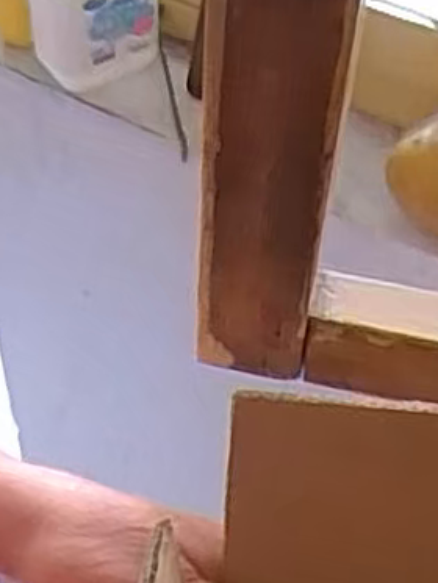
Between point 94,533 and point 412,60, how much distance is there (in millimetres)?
380

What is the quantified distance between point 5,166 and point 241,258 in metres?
0.430

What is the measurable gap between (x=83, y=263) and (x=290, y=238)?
448 millimetres

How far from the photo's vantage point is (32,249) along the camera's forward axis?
2.629 ft

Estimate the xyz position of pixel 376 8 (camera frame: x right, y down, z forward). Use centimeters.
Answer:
(9.3, -16.8, 60.7)

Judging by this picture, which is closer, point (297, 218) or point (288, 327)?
point (297, 218)

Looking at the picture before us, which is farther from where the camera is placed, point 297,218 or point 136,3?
point 136,3

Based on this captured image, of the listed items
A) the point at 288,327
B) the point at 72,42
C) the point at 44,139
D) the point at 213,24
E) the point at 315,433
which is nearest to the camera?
the point at 213,24

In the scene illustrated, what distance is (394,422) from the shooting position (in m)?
0.324

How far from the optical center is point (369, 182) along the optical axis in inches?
23.63

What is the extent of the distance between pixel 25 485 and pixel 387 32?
374mm

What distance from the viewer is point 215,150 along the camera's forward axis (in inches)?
12.85

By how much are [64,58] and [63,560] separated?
0.385m

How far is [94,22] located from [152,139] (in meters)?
0.081

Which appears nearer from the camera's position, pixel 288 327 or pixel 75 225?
pixel 288 327

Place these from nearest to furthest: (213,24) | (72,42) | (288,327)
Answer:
(213,24), (288,327), (72,42)

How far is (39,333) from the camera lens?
33.61 inches

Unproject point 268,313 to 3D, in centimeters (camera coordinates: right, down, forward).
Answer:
(1.8, 0.8, 37.9)

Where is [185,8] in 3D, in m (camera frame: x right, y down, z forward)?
(-0.022, -0.187, 0.667)

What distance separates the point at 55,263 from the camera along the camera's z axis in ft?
2.620

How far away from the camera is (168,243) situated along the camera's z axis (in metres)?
0.711

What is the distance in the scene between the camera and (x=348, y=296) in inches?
15.12

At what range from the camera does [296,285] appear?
1.193 feet
